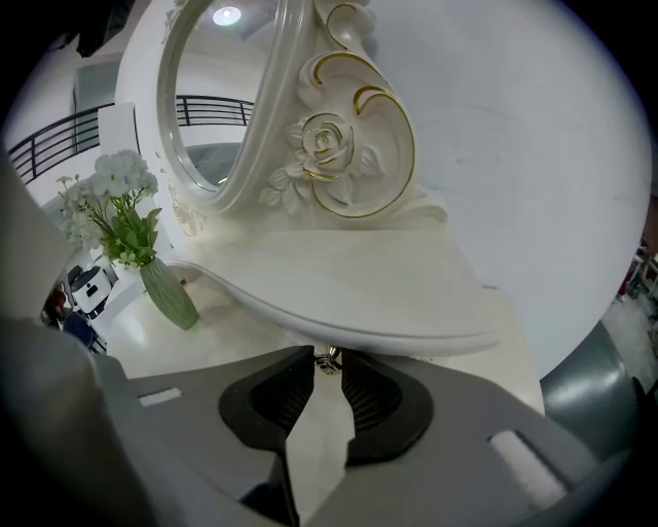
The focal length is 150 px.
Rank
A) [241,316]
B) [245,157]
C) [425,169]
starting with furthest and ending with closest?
[241,316] > [245,157] > [425,169]

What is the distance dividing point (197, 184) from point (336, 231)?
376 mm

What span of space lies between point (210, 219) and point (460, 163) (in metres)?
0.454

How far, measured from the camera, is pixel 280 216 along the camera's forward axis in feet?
0.713

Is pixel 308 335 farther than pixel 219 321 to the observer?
No

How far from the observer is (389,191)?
0.146 metres

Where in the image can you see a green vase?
(170, 293)

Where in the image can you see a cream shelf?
(391,310)

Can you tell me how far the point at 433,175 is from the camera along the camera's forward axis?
0.126m

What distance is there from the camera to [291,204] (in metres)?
0.198

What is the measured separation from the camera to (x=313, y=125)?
12.8 cm

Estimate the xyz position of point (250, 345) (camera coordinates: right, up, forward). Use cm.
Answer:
(-9.6, -9.6, 16.7)

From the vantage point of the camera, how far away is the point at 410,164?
124mm

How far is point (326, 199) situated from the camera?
6.86 inches

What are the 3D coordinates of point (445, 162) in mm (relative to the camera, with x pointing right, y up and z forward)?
(115, 103, 114)

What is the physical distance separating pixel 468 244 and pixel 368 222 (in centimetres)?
12.2

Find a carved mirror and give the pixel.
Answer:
(221,94)

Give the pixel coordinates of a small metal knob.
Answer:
(329, 363)

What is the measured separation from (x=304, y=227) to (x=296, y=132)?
12.0 centimetres

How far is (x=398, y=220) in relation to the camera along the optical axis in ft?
0.517

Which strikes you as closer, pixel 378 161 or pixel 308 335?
pixel 308 335
